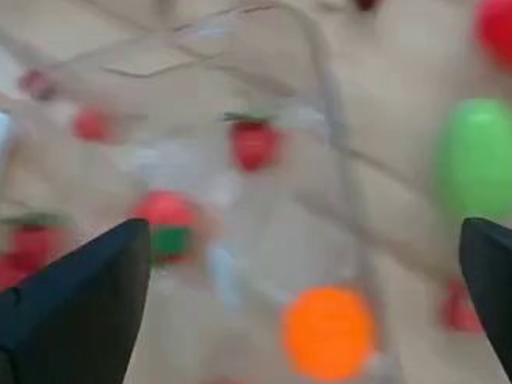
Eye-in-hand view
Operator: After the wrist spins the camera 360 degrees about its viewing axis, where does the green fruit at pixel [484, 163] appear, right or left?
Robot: Right
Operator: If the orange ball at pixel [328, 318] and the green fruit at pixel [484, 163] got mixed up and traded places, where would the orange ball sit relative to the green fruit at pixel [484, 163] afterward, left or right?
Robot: Right
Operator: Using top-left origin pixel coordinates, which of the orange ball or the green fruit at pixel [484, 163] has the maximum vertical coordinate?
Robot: The orange ball
